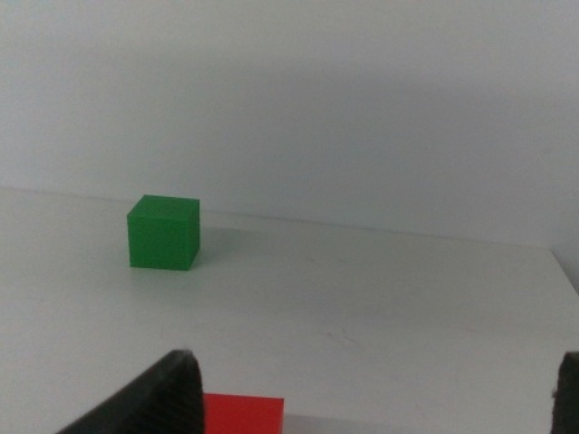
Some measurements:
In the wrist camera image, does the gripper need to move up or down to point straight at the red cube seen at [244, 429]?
down
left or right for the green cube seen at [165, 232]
left
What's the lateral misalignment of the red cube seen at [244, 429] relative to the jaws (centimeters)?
left: 5.9 centimeters
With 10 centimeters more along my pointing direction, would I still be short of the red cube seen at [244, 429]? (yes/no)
yes
